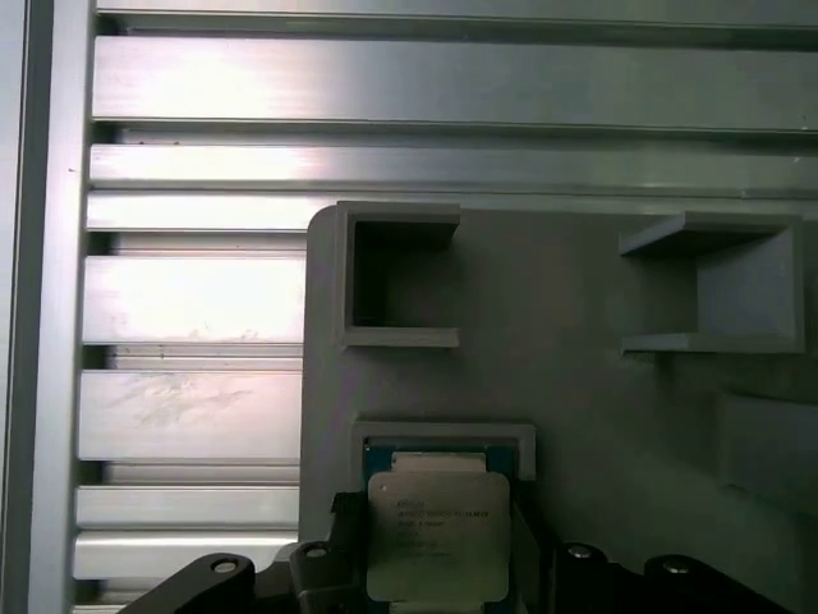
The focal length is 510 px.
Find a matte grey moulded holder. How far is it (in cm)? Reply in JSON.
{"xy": [745, 259], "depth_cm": 15.0}
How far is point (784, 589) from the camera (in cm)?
17.0
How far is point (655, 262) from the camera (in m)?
0.17
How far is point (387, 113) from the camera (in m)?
0.18
